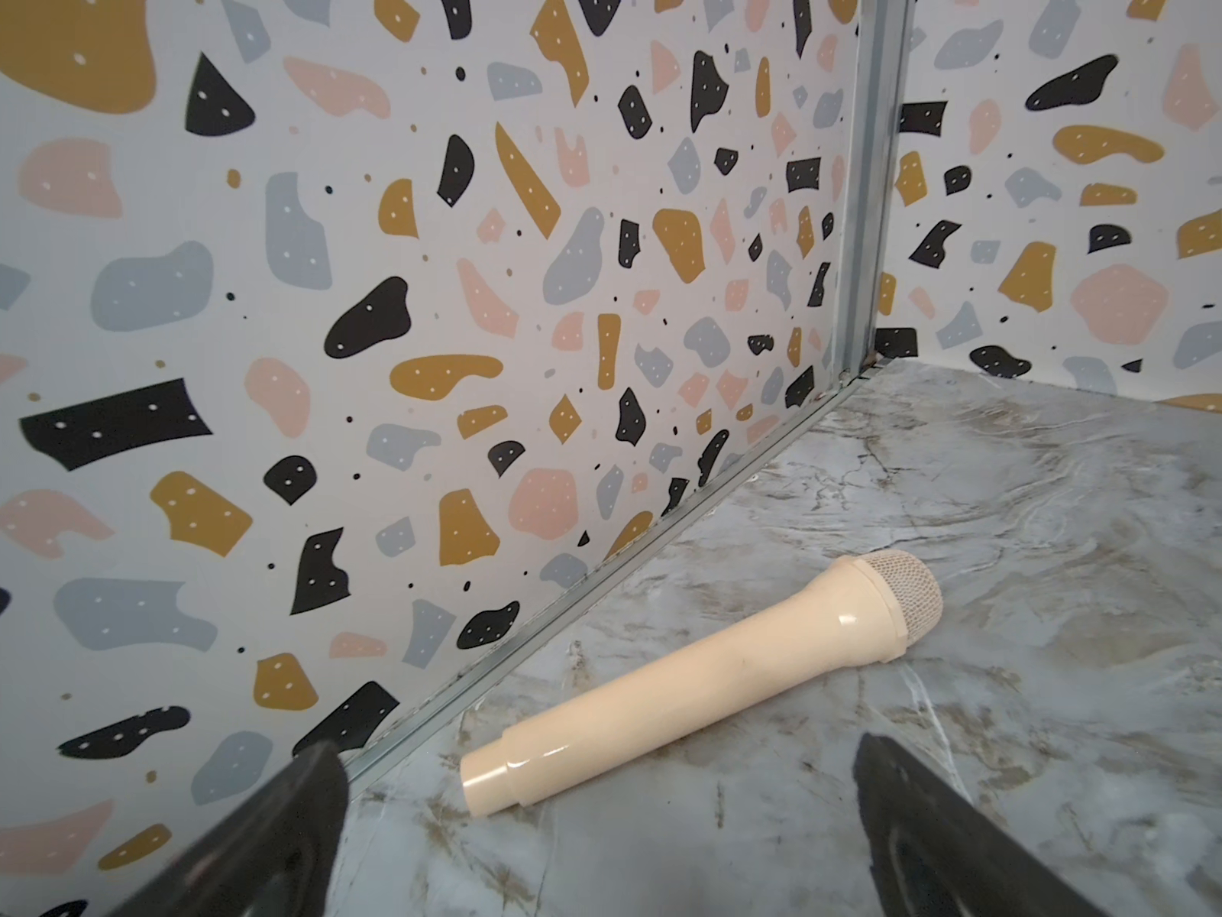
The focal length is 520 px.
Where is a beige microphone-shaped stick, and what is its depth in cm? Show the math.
Position in the image: (704, 684)
Opposite edges: (460, 771), (936, 580)
Size in pixels = sqrt((936 - 460)^2 + (771 - 580)^2) = 513 px
Real size ≈ 22.8 cm
Distance = focal length * real size / size in pixels = 520 * 22.8 / 513 = 23.1 cm
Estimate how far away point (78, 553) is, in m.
0.207
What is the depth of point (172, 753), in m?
0.249
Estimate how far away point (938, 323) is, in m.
0.515
